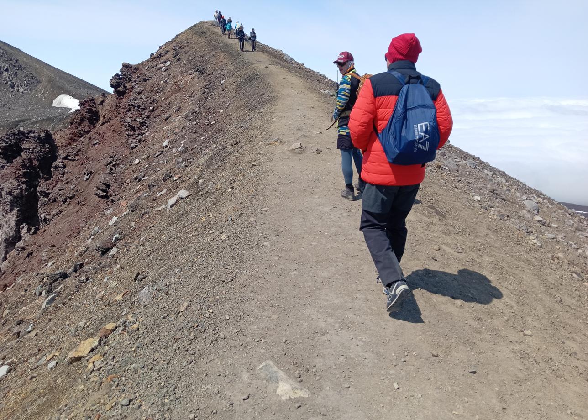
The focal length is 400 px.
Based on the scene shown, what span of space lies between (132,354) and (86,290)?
307 centimetres

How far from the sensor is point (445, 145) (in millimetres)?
12984

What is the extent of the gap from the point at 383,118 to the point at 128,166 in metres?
11.7

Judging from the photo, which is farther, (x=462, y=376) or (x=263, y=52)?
(x=263, y=52)

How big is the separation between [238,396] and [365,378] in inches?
39.4

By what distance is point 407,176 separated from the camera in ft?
11.6

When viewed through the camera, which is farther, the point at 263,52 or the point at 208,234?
the point at 263,52

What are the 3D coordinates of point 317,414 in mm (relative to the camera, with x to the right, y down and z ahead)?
(170, 1478, 2918)

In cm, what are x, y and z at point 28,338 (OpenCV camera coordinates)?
(-374, 180, 569)

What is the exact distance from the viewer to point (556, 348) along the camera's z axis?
374 centimetres

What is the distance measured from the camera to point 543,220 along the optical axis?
814 centimetres

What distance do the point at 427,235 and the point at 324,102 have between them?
748cm

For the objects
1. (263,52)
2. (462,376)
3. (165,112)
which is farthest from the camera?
(263,52)

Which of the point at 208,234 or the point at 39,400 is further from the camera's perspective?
the point at 208,234

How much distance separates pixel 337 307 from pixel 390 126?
5.93 feet

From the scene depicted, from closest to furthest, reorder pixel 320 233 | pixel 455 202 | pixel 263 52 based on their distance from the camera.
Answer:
pixel 320 233
pixel 455 202
pixel 263 52

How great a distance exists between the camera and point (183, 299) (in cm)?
441

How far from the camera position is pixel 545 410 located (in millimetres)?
2980

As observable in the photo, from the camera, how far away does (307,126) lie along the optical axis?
9164mm

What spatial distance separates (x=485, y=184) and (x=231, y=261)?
7045 mm

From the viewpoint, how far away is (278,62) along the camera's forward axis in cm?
1850

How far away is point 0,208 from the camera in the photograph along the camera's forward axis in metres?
16.2

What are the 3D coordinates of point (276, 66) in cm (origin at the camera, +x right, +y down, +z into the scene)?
(-71, -600, 1688)
